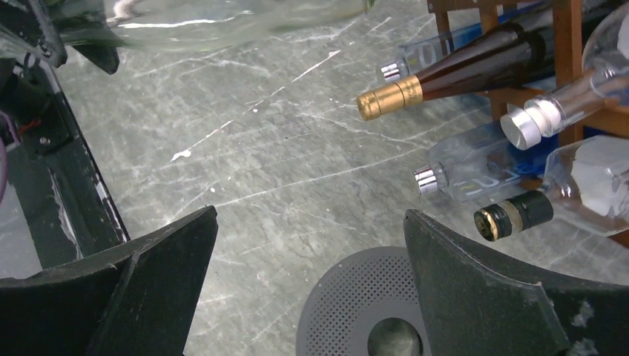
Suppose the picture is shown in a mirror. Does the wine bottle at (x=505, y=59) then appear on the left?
Yes.
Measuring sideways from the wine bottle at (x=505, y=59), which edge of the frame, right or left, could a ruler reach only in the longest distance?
Left.
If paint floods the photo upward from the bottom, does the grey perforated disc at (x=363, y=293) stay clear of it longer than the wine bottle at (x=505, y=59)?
No.
